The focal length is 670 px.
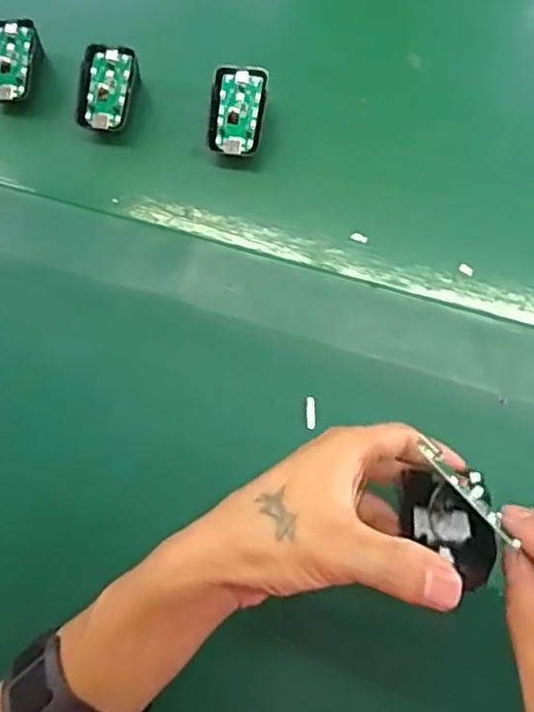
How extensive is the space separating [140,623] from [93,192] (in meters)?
0.315

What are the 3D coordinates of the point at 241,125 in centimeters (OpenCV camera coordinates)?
(-2.1, -17.9, 49.8)

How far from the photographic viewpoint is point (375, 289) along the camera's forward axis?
46.4 cm

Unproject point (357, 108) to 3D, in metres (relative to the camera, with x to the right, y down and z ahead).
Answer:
(0.075, -0.205, 0.526)

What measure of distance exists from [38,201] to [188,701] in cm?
35.2

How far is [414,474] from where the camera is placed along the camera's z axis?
14.84 inches

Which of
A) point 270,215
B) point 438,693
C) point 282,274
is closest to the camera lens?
point 438,693

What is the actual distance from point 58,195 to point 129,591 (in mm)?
308

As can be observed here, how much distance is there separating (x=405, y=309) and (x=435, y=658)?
20.0cm

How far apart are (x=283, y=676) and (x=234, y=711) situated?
0.032m

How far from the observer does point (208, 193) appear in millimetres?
525

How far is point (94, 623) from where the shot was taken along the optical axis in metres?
0.357

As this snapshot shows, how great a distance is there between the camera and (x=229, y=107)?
496 mm

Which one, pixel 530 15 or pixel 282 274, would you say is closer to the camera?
pixel 282 274

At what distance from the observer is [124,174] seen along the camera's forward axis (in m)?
0.529

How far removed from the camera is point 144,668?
367mm

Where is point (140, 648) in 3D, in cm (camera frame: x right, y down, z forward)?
(-5.9, 13.1, 35.8)

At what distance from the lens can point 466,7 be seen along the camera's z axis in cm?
57.4

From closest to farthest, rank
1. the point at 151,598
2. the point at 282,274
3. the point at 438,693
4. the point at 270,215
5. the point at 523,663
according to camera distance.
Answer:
the point at 523,663 < the point at 151,598 < the point at 438,693 < the point at 282,274 < the point at 270,215

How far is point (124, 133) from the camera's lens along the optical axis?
535 mm

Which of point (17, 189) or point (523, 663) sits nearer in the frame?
point (523, 663)

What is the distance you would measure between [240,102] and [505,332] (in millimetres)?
258
